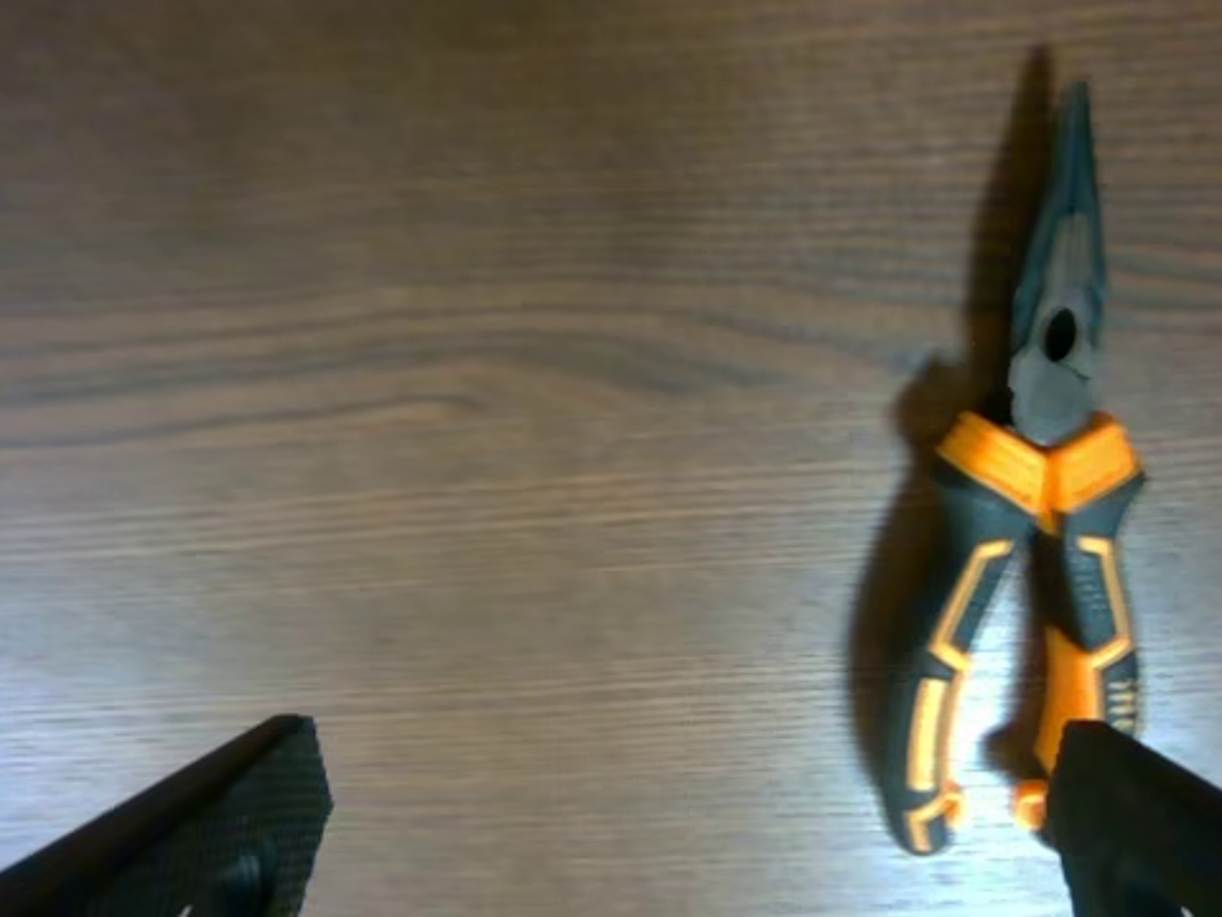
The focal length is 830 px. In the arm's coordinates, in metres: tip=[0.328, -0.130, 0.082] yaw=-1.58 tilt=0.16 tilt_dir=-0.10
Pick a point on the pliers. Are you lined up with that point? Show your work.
Pliers: at (1037, 472)
Spot straight below the gripper: (673, 499)
Gap right in the picture ≈ 0.071 m
Gap up in the picture ≈ 0.013 m
Picture right, in the arm's axes = (cos(yaw), sin(yaw)) = (cos(-1.58), sin(-1.58)) = (-0.009, -1.000)
Picture up, in the arm's axes = (-sin(yaw), cos(yaw)) = (1.000, -0.009)
Move = gap right * picture right + gap up * picture up = 0.071 * (-0.009, -1.000) + 0.013 * (1.000, -0.009) = (0.012, -0.071) m
Goal = tip + move = (0.328, -0.130) + (0.012, -0.071) = (0.340, -0.201) m
Distance to move = sqrt(0.012^2 + (-0.071)^2) = 0.072 m
Lined up (within 0.02 m)? 0.072 >= 0.02, so no
